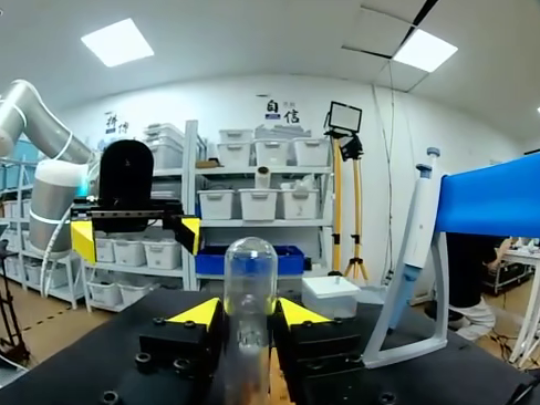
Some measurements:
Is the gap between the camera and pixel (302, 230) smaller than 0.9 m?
no
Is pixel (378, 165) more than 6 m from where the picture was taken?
no
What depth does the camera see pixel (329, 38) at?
1.77 m
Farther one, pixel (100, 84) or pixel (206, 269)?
pixel (100, 84)
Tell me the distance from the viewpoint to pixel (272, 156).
1.88 m
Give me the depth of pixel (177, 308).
0.49 m
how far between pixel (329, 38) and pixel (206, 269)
2.34 m
